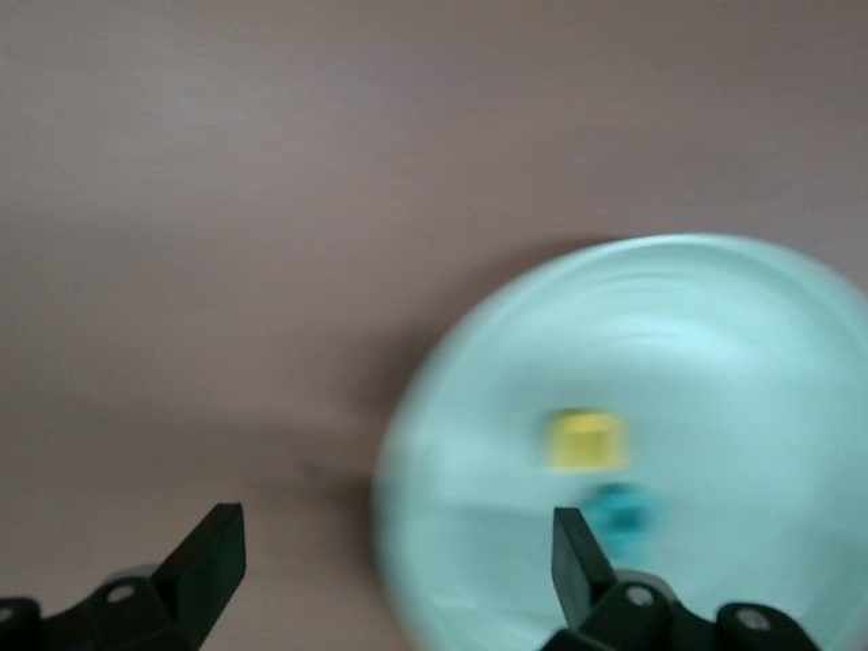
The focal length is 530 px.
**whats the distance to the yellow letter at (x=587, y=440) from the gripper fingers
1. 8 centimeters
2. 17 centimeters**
1

